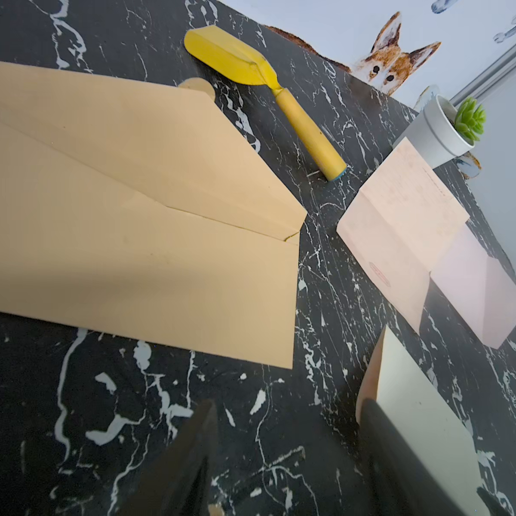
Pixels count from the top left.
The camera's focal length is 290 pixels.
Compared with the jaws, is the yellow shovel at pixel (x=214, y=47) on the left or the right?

Should be left.

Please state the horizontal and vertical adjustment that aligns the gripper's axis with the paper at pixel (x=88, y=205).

Aligning the claw with the paper at pixel (x=88, y=205) in gripper coordinates takes 11.8 centimetres to the left and 3.4 centimetres up.

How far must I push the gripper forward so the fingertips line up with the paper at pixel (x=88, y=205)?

I'd say 10.0 centimetres.

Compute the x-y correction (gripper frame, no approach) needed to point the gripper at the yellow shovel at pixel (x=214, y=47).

It's 7.1 centimetres to the left and 12.6 centimetres up in the gripper's frame.

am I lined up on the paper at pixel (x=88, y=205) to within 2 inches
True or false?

false

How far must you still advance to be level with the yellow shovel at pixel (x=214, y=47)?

Around 26.3 centimetres to go.

